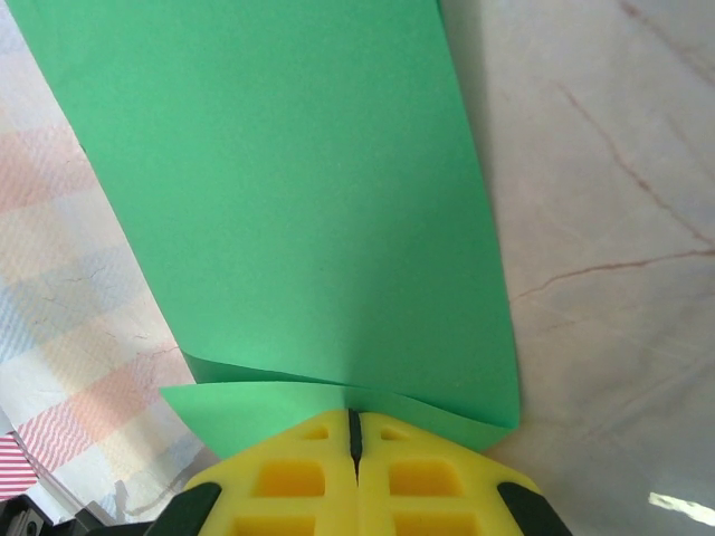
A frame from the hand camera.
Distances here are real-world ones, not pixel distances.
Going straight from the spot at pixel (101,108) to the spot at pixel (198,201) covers 3.4 centimeters.
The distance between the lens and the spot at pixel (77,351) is 20.6 centimeters.
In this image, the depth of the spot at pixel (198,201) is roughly 9.1 centimeters.
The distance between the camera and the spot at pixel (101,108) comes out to 9.8 centimeters.
